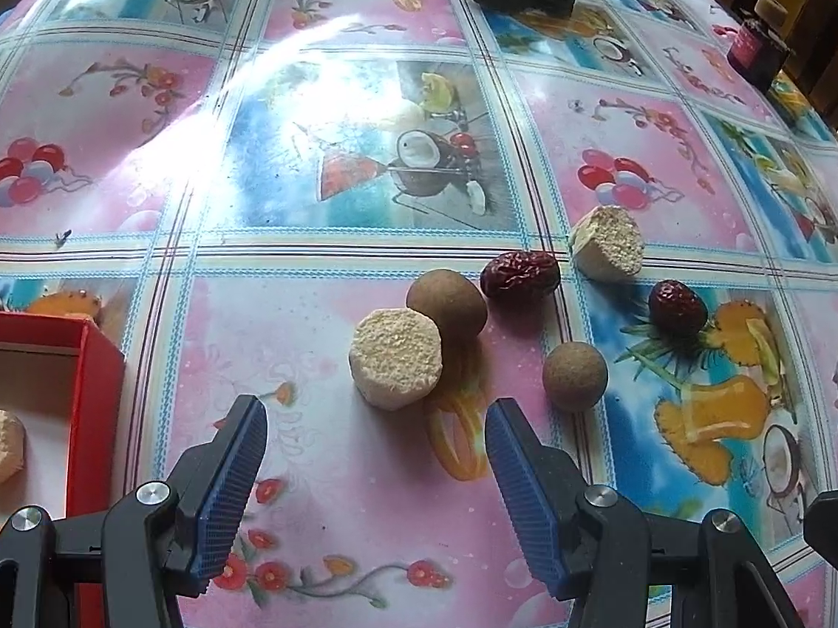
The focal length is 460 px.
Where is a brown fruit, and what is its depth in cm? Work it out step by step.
Position in the image: (447, 298)
Edge pixels: (419, 276), (480, 331)
Size in the image = sqrt((480 - 419)^2 + (331 - 276)^2) = 82 px
True size ≈ 2.6 cm
Distance from the camera = focal length * true size / size in the image = 460 * 2.6 / 82 = 14.6 cm
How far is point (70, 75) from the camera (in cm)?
19.0
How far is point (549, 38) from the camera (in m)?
0.265
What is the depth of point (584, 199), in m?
0.188
